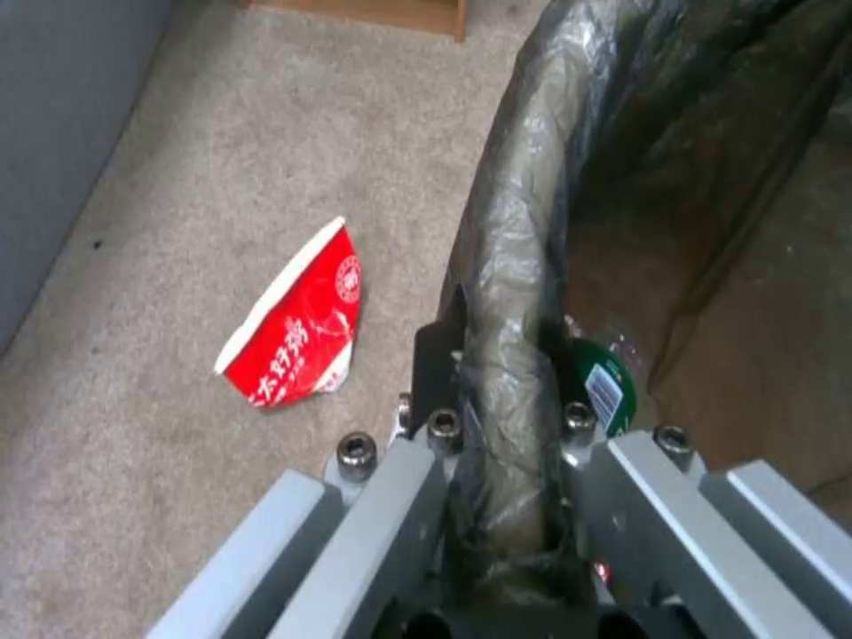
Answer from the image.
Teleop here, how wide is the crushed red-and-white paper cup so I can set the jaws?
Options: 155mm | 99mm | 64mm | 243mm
99mm
